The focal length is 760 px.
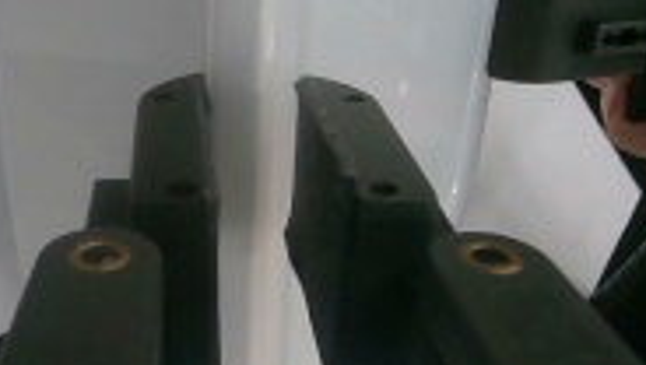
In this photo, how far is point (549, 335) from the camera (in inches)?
2.74

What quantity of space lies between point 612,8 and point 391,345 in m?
0.137

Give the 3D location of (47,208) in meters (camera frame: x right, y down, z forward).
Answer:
(-0.062, 0.006, 0.165)

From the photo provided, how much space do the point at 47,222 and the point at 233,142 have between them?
0.068 metres

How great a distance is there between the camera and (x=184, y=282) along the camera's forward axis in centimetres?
8.3

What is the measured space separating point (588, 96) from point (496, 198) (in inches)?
7.80

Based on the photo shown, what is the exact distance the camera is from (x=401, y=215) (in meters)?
0.084

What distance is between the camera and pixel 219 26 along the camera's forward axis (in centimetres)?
11.6

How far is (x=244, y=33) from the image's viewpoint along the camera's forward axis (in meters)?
0.115

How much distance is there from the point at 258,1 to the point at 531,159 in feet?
1.173

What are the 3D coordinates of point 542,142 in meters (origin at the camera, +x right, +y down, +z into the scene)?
(0.125, -0.024, 0.470)

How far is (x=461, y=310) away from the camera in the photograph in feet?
0.239

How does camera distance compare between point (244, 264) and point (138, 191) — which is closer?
point (138, 191)

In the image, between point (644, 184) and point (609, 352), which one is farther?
point (644, 184)

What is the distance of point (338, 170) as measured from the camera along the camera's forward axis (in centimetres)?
9.1

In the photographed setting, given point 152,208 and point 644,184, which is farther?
point 644,184

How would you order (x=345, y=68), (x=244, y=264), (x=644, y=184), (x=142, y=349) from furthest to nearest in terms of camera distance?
1. (x=644, y=184)
2. (x=345, y=68)
3. (x=244, y=264)
4. (x=142, y=349)

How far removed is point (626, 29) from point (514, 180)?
8.94 inches

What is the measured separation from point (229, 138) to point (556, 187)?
1.199 ft

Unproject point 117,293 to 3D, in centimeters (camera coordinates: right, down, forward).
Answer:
(-1.9, 1.0, 6.8)

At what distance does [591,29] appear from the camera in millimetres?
193

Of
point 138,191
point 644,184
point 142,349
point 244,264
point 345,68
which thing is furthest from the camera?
point 644,184

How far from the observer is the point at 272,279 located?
0.130 metres
